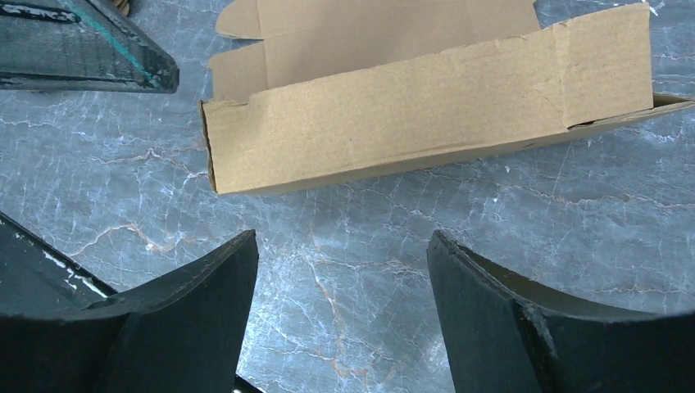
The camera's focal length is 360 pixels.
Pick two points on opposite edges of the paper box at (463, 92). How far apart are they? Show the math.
True size: about 29.4 cm
Edges: (213, 96), (651, 90)
Size in pixels = sqrt((651 - 213)^2 + (96 - 90)^2) = 438 px
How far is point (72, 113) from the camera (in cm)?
33.0
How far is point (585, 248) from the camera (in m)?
0.23
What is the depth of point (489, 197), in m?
0.25
